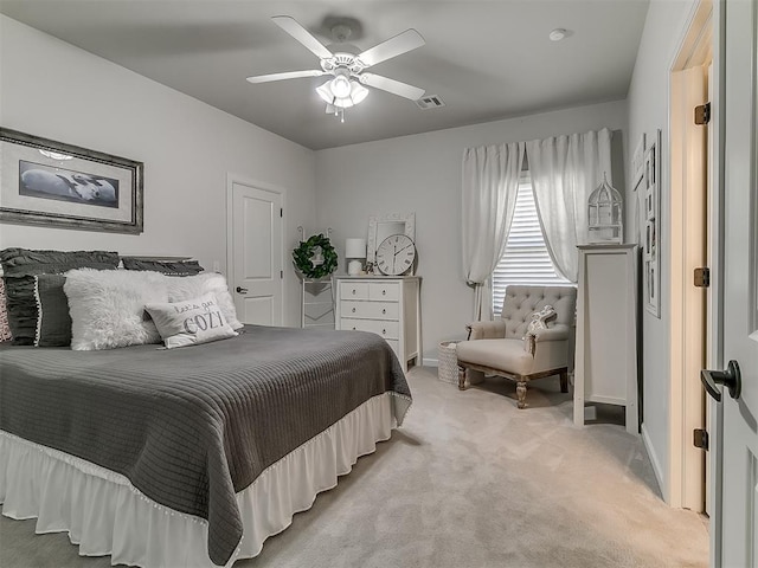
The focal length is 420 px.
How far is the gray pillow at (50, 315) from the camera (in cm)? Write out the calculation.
Endpoints: (53, 274), (52, 347)
Actual size ~ 39.7 cm
Size in pixels = sqrt((53 - 52)**2 + (347 - 274)**2) = 73 px
Depth = focal length * actual size / size in pixels = 420 * 39.7 / 73 = 228.4 cm
